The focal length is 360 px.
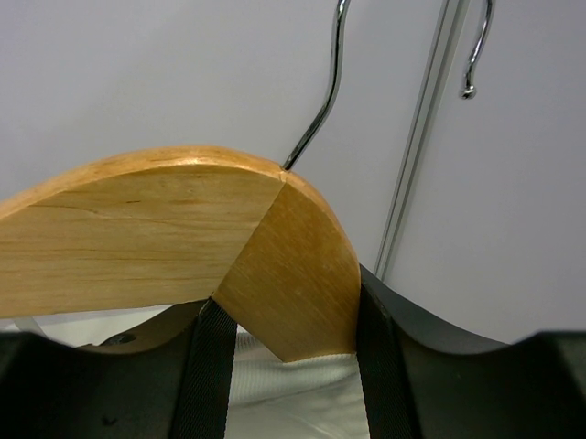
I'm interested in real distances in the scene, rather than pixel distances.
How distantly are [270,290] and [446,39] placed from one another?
637 mm

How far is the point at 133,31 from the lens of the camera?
0.501 metres

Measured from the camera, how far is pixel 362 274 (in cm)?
12.6

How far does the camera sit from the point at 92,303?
9.0 centimetres

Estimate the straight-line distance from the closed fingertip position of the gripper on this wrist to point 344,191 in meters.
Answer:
0.620

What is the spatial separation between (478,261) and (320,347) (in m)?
0.548

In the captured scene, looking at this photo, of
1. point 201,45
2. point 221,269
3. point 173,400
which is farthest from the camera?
point 201,45

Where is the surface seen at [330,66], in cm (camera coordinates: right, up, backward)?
(5.6, 26.2, -59.4)

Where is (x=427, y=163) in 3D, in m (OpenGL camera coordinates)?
(0.254, 0.117, -0.697)

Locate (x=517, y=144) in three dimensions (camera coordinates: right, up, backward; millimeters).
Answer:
(306, 109, -491)

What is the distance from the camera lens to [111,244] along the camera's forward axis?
0.267ft

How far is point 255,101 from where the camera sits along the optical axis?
1.969ft

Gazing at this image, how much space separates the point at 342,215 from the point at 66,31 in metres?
0.573

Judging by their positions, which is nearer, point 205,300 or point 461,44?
point 205,300

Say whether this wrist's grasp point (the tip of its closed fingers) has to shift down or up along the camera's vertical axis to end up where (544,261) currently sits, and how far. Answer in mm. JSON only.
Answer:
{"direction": "down", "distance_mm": 30}

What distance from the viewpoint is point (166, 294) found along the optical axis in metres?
0.095

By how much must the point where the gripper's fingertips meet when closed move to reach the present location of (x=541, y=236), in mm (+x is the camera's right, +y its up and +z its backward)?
(324, 2, -317)

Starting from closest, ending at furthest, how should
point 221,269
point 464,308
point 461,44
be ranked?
point 221,269
point 461,44
point 464,308

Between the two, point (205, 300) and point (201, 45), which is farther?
point (201, 45)

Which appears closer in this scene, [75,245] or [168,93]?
[75,245]

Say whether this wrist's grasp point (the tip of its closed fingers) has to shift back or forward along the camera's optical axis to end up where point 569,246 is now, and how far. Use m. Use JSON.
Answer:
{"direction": "forward", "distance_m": 0.282}

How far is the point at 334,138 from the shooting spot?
67.5 cm

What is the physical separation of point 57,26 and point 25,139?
0.601 ft

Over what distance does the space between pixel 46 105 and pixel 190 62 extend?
0.739ft

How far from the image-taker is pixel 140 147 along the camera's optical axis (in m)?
0.601

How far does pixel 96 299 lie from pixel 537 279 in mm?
543

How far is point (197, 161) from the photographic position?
7.6 cm
